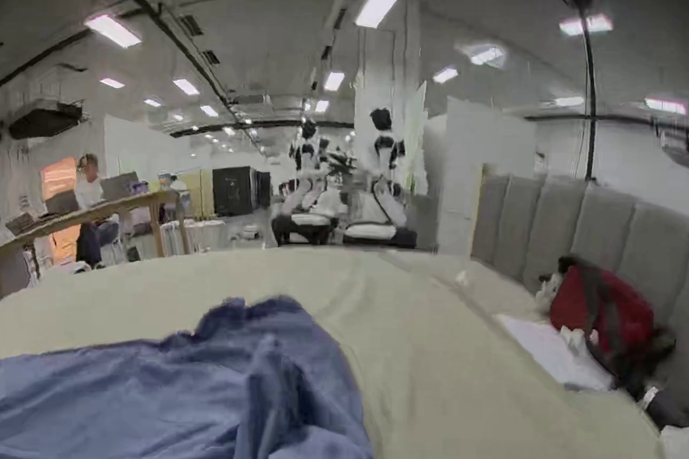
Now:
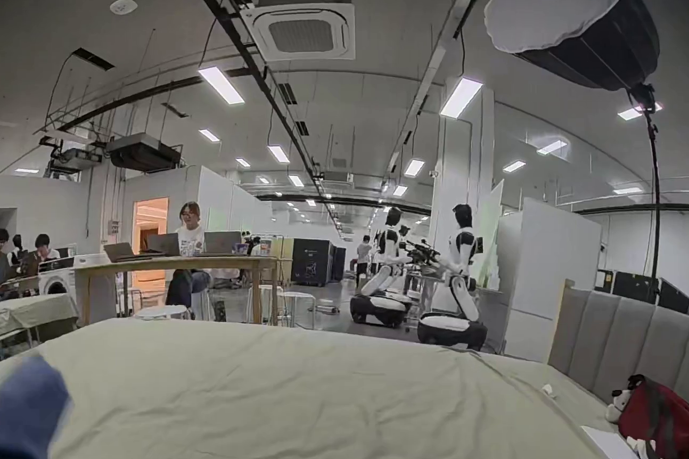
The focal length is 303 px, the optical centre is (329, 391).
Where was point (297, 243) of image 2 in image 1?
[216, 173]
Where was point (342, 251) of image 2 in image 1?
[267, 175]
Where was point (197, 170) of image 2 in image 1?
[101, 121]
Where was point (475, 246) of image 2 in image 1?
[395, 149]
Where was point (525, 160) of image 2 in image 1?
[456, 68]
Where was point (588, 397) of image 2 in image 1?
[512, 286]
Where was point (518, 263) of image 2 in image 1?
[446, 165]
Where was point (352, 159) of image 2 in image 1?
[268, 81]
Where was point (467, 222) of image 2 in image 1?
[385, 126]
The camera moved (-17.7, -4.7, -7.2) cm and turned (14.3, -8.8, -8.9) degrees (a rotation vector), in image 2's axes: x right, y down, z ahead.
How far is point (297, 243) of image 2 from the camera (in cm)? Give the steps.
Same point in image 1: (216, 173)
Lens distortion: too large to triangulate
Depth by eye: about 759.5 cm
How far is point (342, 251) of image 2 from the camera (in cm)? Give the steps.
Same point in image 1: (267, 175)
Lens distortion: too large to triangulate
Depth by eye: about 793.6 cm
